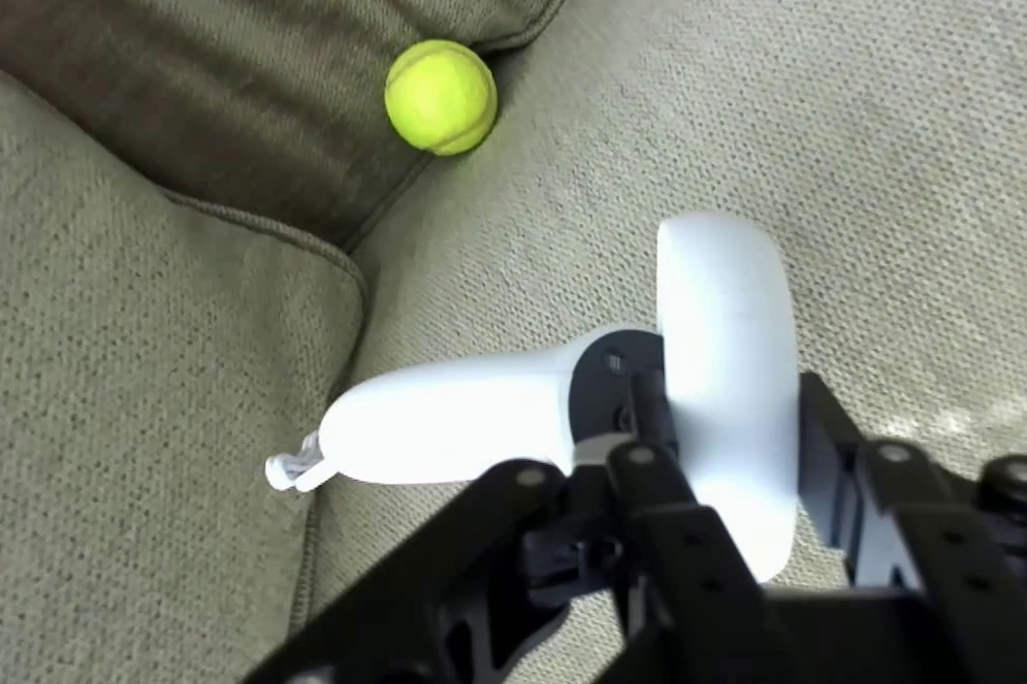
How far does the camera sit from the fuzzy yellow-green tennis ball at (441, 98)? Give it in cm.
Approx. 41.0 cm
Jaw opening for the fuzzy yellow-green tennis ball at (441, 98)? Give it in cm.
Approx. 6.2 cm
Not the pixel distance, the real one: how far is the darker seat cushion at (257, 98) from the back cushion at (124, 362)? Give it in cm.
Approx. 19.1 cm
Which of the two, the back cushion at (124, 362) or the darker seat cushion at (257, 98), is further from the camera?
The darker seat cushion
